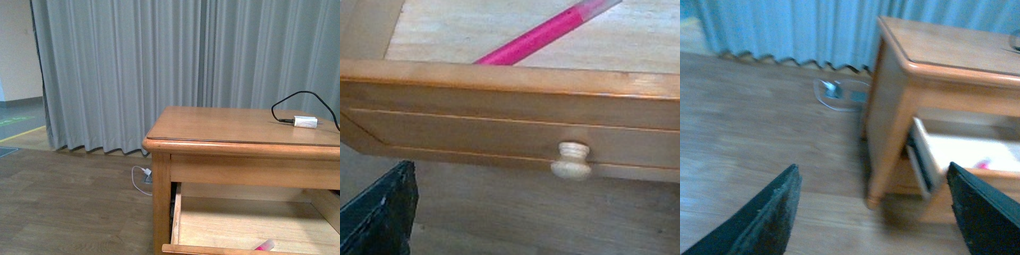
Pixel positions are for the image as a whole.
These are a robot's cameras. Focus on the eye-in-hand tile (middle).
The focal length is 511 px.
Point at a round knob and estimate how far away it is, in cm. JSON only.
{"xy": [570, 158], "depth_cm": 29.6}
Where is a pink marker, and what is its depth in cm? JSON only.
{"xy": [545, 30], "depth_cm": 37.6}
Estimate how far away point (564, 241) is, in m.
0.60
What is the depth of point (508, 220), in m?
0.62
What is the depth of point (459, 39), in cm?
39.4
